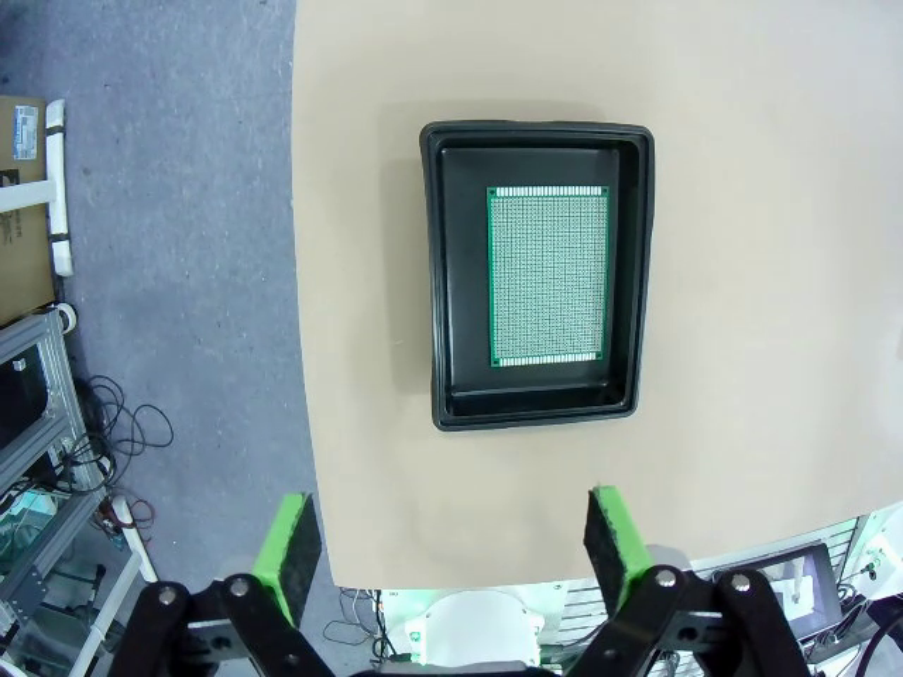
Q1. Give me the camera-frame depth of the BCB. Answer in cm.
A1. approx. 32.5 cm

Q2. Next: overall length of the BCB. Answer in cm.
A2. approx. 11.8 cm

